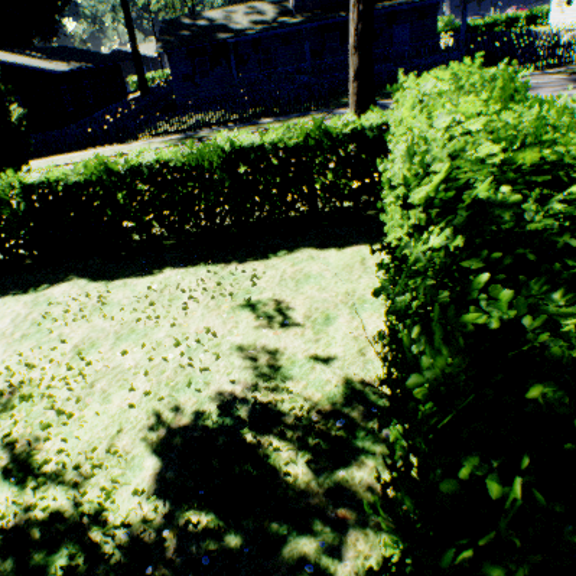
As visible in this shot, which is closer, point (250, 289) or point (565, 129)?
point (565, 129)

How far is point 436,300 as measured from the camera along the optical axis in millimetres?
2851

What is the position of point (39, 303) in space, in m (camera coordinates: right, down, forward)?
(-5.29, 0.34, 9.21)

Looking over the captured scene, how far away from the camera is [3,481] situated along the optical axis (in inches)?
203

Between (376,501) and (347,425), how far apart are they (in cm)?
219

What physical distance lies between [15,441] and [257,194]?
23.6 ft

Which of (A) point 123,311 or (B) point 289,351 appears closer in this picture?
(B) point 289,351

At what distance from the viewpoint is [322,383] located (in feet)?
20.5

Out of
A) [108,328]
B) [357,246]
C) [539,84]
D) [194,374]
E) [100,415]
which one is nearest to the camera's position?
[100,415]

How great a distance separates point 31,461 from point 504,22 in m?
63.9

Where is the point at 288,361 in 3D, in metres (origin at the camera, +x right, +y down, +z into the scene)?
(-0.04, 1.06, 6.73)

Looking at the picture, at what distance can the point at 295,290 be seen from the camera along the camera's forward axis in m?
8.53

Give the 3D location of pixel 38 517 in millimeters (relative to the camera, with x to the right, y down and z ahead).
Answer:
(-2720, 2498, 4712)

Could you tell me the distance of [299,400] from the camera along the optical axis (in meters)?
6.00

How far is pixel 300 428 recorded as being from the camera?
5586 mm

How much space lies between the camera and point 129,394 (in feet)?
20.9

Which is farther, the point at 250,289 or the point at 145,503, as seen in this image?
the point at 250,289

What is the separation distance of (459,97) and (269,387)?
535 centimetres

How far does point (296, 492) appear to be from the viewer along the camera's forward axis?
4807mm

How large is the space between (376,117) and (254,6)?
110 ft

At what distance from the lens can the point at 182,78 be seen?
35462 millimetres

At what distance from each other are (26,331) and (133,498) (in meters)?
4.97

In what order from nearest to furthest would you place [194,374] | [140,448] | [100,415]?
1. [140,448]
2. [100,415]
3. [194,374]
